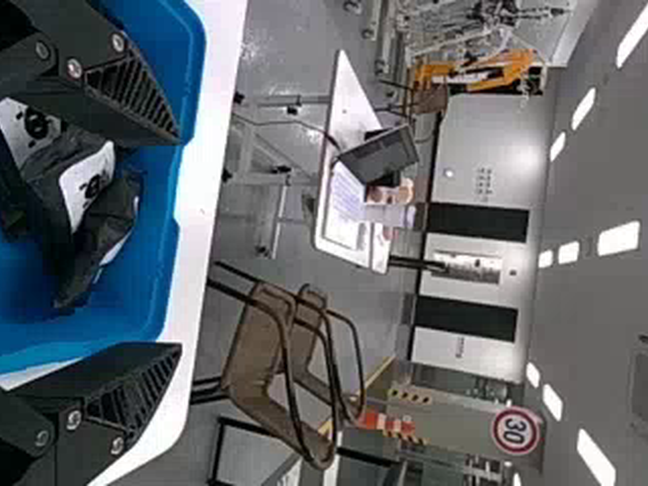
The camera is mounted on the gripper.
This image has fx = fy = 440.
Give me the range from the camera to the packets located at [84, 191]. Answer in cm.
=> 35
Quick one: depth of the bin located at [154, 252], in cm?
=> 43
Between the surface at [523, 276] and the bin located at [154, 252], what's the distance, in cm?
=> 887
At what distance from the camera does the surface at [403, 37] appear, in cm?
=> 532
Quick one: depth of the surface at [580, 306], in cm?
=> 587
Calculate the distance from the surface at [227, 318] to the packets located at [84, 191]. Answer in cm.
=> 195
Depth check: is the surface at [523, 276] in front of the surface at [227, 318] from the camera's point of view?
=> No.
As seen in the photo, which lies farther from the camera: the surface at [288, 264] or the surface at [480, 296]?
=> surface at [480, 296]
